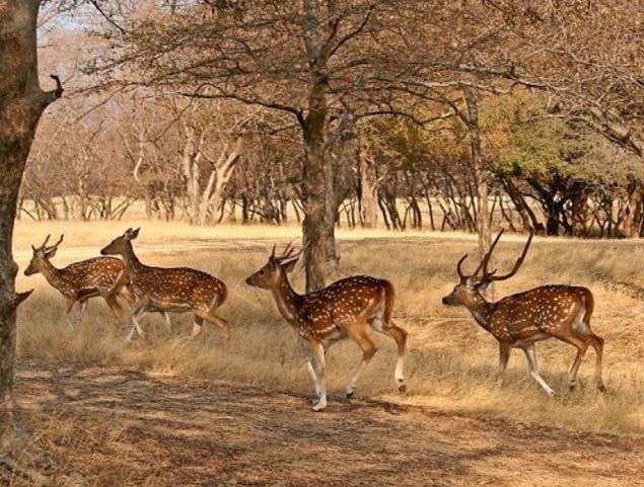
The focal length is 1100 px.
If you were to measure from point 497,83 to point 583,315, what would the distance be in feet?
13.4

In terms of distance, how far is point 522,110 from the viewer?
29.2 m

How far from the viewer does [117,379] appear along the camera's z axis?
11227 mm

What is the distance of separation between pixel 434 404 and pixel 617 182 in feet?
108

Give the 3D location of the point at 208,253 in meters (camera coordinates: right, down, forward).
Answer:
(-3.01, 0.27, 29.14)

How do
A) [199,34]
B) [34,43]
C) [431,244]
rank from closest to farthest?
[34,43], [199,34], [431,244]

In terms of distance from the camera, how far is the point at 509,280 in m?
22.8

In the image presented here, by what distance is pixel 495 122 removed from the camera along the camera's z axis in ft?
125

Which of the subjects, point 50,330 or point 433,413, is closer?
point 433,413

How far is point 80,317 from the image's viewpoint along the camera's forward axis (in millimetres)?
15117

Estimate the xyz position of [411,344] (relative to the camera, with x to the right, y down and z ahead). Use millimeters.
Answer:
(1458, 1657, 17938)

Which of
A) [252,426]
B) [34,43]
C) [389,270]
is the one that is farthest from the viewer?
[389,270]

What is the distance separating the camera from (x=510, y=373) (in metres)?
13.6

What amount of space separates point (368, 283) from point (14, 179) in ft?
16.8

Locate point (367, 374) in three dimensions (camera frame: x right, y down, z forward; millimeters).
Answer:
(496, 1422, 11938)

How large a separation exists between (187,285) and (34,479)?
809 centimetres

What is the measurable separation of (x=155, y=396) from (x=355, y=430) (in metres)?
2.04

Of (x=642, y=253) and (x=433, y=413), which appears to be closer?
(x=433, y=413)

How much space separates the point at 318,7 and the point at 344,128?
1.62 m

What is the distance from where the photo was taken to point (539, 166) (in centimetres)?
4103

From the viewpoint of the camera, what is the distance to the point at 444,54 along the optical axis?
45.2ft

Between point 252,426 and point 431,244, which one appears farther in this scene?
point 431,244

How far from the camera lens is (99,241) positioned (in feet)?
124
